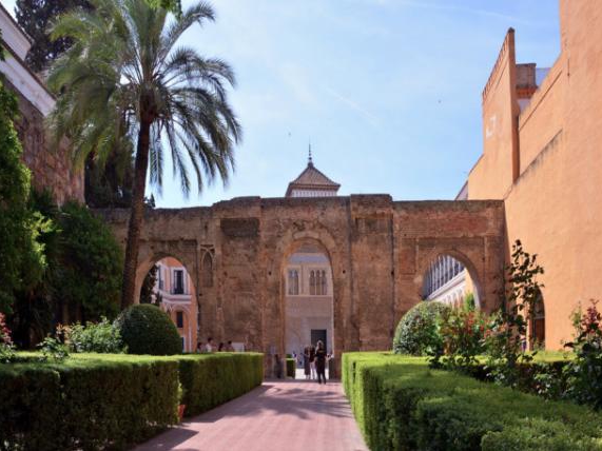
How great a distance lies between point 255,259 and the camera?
85.6 ft

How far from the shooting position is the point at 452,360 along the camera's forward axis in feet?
26.9

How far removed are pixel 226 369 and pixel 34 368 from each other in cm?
915

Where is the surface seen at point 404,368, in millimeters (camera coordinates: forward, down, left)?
(7574, 1541, -1114)

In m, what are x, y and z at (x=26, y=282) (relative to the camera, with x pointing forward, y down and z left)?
(16.86, 1.38, 6.61)

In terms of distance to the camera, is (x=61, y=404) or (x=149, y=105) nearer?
(x=61, y=404)

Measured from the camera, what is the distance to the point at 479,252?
25.5 meters

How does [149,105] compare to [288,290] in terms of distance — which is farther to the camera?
[288,290]

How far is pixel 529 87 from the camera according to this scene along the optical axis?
87.0 ft

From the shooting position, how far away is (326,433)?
10597mm

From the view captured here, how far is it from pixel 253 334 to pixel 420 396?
71.0 ft

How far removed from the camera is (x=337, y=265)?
1017 inches

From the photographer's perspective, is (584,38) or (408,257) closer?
(584,38)

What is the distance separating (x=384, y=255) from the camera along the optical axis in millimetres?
25646

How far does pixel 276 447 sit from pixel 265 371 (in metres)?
17.3

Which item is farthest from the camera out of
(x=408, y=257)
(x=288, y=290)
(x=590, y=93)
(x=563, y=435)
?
(x=288, y=290)

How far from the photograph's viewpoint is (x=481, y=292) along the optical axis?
2522 cm

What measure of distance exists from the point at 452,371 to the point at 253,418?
19.7 ft

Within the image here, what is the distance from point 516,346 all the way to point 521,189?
15334mm

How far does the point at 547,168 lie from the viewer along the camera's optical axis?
18.2 meters

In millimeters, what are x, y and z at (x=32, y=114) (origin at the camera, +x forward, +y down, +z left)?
(21865, -3476, 8402)

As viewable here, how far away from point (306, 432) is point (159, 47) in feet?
34.3

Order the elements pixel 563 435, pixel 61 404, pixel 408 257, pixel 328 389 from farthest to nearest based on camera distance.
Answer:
pixel 408 257 → pixel 328 389 → pixel 61 404 → pixel 563 435
